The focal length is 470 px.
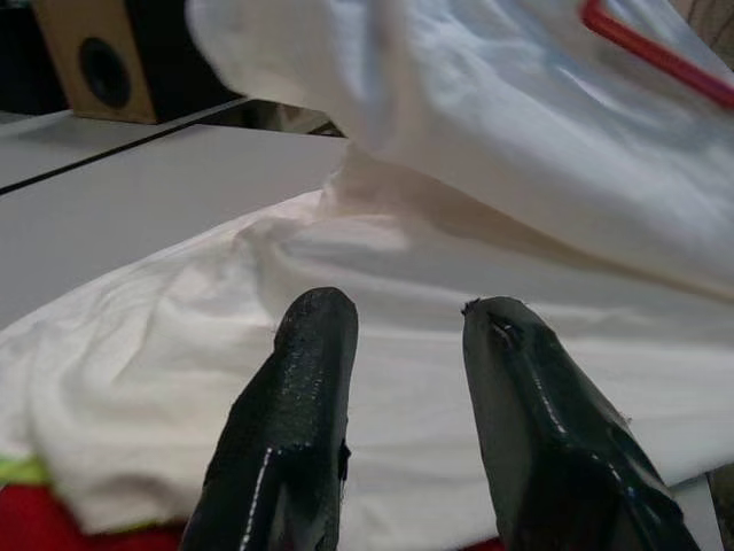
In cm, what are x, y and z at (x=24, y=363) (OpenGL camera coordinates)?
(-22.8, -5.6, -30.0)

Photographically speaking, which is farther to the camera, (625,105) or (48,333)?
(48,333)

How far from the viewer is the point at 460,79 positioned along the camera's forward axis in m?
0.20

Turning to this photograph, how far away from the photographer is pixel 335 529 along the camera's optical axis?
0.07 metres

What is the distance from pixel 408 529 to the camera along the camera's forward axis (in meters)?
0.20

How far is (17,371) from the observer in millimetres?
293

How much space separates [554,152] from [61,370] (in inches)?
12.37

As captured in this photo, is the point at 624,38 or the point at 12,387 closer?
the point at 624,38

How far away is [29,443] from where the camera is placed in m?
0.24

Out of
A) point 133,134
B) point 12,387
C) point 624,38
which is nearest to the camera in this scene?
point 624,38

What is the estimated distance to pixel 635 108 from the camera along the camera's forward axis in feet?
0.69

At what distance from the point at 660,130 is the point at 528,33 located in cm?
7.4

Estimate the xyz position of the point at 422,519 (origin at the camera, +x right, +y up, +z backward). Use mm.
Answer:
(22, -109, -209)

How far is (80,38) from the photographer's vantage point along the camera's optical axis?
2.667ft

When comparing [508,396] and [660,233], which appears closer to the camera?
[508,396]

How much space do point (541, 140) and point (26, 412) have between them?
12.21 inches

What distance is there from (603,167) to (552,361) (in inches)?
6.49

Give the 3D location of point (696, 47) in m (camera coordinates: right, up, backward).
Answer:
(0.141, 0.101, -0.202)

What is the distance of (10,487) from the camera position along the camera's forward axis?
216mm

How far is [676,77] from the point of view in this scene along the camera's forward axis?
201 mm

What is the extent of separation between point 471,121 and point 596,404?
6.34 inches

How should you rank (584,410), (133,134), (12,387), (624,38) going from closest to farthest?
(584,410) → (624,38) → (12,387) → (133,134)

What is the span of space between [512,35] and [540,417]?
0.637ft
